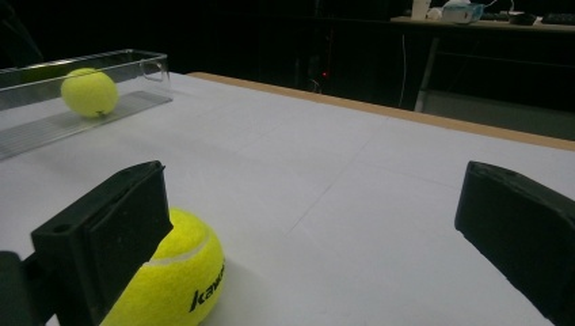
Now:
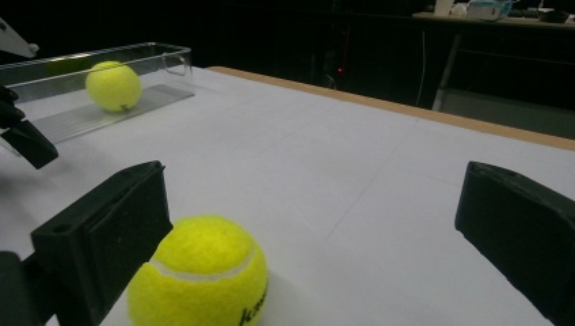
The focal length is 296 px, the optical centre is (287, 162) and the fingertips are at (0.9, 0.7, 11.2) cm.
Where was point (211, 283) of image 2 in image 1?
[162, 266]
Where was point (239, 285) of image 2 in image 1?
[190, 269]
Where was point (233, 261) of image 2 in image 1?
[185, 247]
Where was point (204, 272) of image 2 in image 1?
[155, 257]
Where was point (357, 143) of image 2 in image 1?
[327, 141]
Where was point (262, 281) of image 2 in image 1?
[215, 267]
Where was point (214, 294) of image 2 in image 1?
[165, 276]
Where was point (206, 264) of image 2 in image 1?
[159, 249]
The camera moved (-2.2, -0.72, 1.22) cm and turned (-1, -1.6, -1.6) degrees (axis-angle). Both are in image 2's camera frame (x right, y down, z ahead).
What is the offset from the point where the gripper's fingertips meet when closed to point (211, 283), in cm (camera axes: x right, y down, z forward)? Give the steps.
In image 1: (162, 266)
Lens distortion: small
With the camera's turn undone = (162, 266) rotated by (1, 1.6, 1.6) degrees = (170, 256)
Shift in x = 170 - 211 = -41 px
Pixels from centre = 170 - 287 = -117 px
Depth = (focal length · move right - pixels from centre · move ahead) / shift = (296 · (-2.2) - (-117) · 1.22) / (-41) = (-651.2 - (-142.74)) / (-41) = -508.46 / (-41) = 12.4 cm
Right of the camera = (x - centre x) · depth / focal length = (211 - 287) · 12.4 / 296 = -3.2 cm
Down from the camera = (y - centre y) · depth / focal length = (283 - 162) · 12.4 / 296 = 5.1 cm
Offset = (right, down, depth) - fingertips = (-3.2, 5.1, 12.4) - (0.9, 0.7, 11.2) = (-4.1, 4.4, 1.2) cm
If I closed now, would that point be between the fingertips? no
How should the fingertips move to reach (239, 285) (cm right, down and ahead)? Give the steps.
In image 1: (190, 269)
Lens distortion: small
With the camera's turn undone = (190, 269) rotated by (1, 1.6, 1.6) degrees = (197, 260)
Shift in x = 197 - 239 = -42 px
Pixels from centre = 197 - 287 = -90 px
Depth = (focal length · move right - pixels from centre · move ahead) / shift = (296 · (-2.2) - (-90) · 1.22) / (-42) = (-651.2 - (-109.8)) / (-42) = -541.4 / (-42) = 12.9 cm
Right of the camera = (x - centre x) · depth / focal length = (239 - 287) · 12.9 / 296 = -2.1 cm
Down from the camera = (y - centre y) · depth / focal length = (285 - 162) · 12.9 / 296 = 5.4 cm
Offset = (right, down, depth) - fingertips = (-2.1, 5.4, 12.9) - (0.9, 0.7, 11.2) = (-3.0, 4.7, 1.7) cm
If I closed now, would that point be between the fingertips? no
